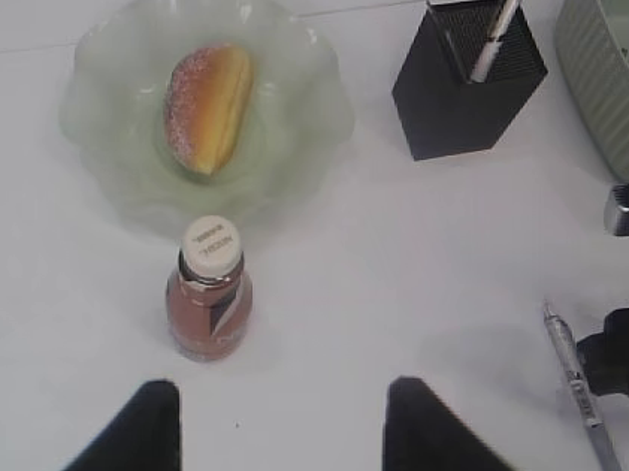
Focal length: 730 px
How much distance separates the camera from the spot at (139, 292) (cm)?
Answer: The depth is 54.1 cm.
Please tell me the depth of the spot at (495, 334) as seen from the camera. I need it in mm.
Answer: 567 mm.
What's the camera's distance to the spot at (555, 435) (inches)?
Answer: About 21.4 in from the camera.
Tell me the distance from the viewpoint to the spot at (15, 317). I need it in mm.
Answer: Around 520 mm.
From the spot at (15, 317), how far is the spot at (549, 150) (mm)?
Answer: Around 452 mm.
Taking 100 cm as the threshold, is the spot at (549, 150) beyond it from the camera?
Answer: Nope.
